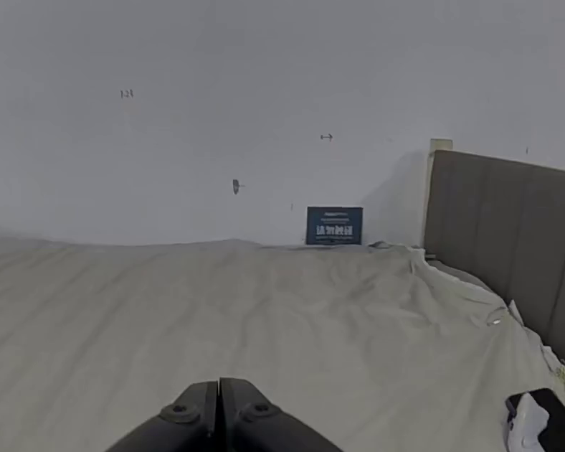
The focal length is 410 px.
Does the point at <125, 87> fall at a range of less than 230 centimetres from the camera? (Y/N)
Y
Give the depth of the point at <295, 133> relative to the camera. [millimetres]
1199 millimetres
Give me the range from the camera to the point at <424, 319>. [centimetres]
72.2 centimetres
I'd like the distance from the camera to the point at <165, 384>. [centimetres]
52.3 centimetres
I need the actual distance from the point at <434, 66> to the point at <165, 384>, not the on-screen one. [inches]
46.0 inches
